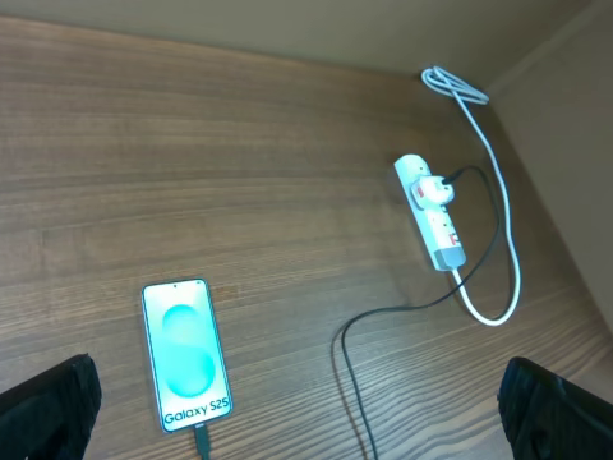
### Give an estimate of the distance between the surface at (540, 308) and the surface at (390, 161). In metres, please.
About 0.389 m.

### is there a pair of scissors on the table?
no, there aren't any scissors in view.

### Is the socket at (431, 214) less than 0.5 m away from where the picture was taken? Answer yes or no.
No.

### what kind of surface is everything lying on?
it's all on a brown wood-grain surface.

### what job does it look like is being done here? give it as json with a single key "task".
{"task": "charging a phone from a power strip"}

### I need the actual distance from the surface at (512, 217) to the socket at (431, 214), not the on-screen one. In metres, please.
About 0.268 m.

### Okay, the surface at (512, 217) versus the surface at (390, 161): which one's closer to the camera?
The surface at (390, 161).

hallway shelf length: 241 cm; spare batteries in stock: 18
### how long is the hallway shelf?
the hallway shelf is 241 cm long.

